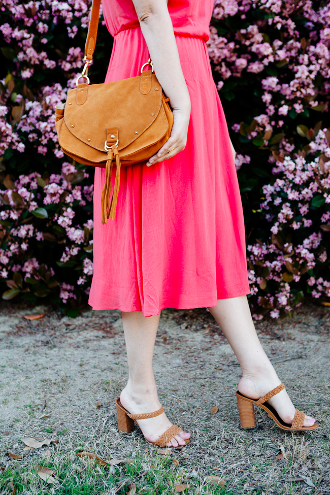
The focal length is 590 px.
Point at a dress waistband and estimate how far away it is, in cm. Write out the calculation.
Position in the image: (175, 33)
Opposite edges: (118, 31), (208, 37)
Size in the image = sqrt((208 - 118)**2 + (37 - 31)**2) = 90 px
True size ~ 24.8 cm
Depth = focal length * true size / size in the image = 590 * 24.8 / 90 = 162.6 cm
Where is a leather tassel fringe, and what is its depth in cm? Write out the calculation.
Position in the image: (108, 185)
Opposite edges: (104, 224), (114, 146)
Size in the image = sqrt((114 - 104)**2 + (224 - 146)**2) = 79 px
True size ~ 20.0 cm
Depth = focal length * true size / size in the image = 590 * 20.0 / 79 = 149.4 cm
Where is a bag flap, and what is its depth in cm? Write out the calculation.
Position in the image: (113, 109)
Opposite edges: (66, 124), (160, 95)
Size in the image = sqrt((160 - 66)**2 + (124 - 95)**2) = 98 px
True size ~ 25.3 cm
Depth = focal length * true size / size in the image = 590 * 25.3 / 98 = 152.3 cm
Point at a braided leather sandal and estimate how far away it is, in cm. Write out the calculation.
Position in the image: (271, 411)
Opposite edges: (237, 402), (317, 426)
Size in the image = sqrt((317 - 237)**2 + (426 - 402)**2) = 84 px
True size ~ 23.5 cm
Depth = focal length * true size / size in the image = 590 * 23.5 / 84 = 165.1 cm
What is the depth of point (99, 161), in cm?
148.6
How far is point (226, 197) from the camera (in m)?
1.701
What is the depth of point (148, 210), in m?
1.551
